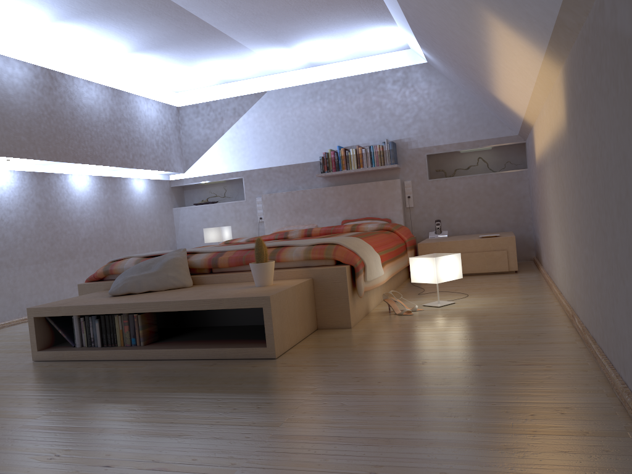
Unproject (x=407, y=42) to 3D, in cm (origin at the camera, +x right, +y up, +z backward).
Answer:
(95, 202, -570)

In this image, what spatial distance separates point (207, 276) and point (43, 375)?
3.52ft

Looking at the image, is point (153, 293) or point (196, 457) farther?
point (153, 293)

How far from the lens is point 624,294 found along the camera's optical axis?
1.62 m

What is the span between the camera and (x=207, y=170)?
6.78 meters

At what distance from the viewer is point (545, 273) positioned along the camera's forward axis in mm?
4344

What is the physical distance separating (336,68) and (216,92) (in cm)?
153

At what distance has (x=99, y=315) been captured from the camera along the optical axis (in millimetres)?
3066

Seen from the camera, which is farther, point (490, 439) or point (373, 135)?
point (373, 135)

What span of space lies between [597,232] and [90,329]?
8.44 feet

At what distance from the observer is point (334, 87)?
6215 millimetres

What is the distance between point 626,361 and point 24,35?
15.9 ft

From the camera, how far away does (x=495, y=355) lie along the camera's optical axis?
2331 mm

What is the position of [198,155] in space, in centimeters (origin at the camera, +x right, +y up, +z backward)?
(-146, 101, -681)

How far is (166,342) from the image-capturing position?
118 inches

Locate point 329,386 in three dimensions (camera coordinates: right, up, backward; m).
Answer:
(0.05, -0.58, -2.13)

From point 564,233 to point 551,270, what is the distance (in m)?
1.06

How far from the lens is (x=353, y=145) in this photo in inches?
244

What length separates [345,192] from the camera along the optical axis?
20.2 ft

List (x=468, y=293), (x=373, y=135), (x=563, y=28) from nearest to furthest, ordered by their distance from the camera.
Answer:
1. (x=563, y=28)
2. (x=468, y=293)
3. (x=373, y=135)

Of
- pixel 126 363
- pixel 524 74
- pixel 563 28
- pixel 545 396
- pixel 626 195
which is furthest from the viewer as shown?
pixel 524 74

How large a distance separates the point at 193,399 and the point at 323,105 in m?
4.70

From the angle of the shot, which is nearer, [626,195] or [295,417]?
[626,195]
